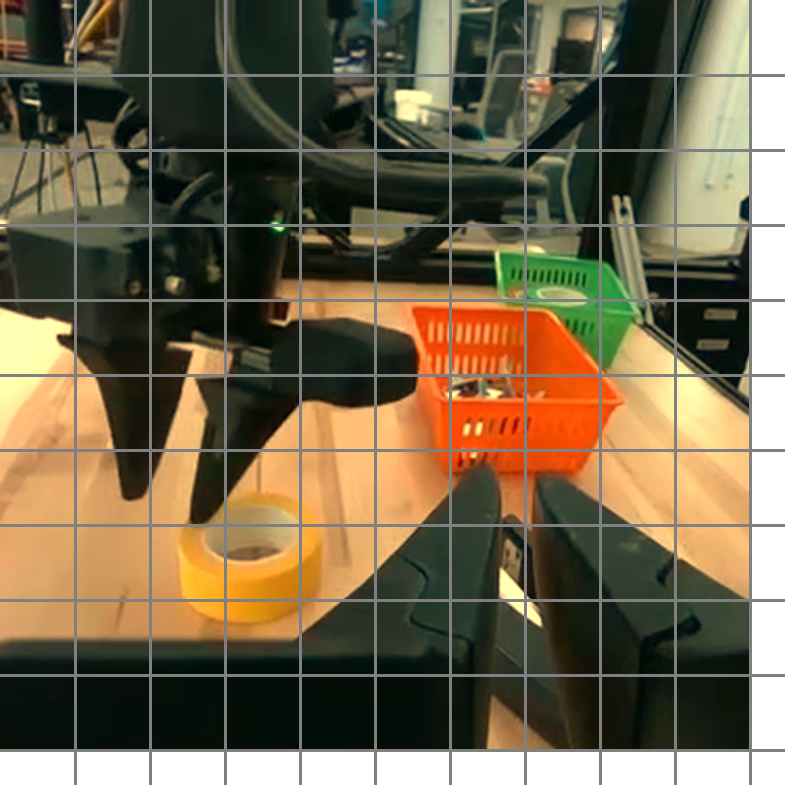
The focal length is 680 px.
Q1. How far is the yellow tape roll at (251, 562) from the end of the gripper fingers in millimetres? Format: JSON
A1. {"estimate_mm": 213}

